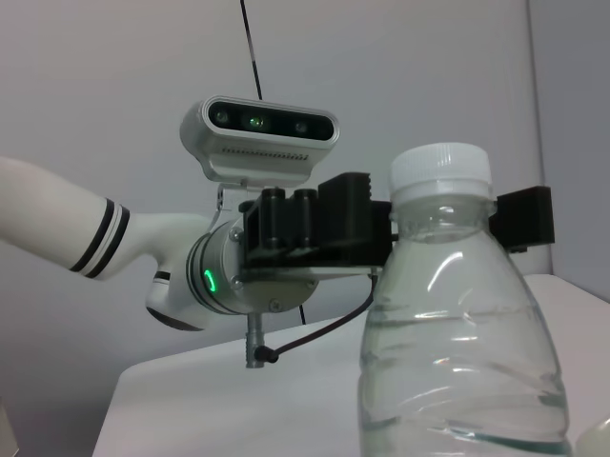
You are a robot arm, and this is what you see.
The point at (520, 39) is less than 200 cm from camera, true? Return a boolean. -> True
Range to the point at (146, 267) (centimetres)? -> Around 74.8 cm.
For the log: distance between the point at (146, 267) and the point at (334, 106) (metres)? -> Around 0.320 m.
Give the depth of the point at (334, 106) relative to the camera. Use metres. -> Around 0.750 m.
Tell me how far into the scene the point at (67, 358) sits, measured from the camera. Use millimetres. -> Around 760 mm.
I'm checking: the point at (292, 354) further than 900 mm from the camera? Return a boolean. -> False
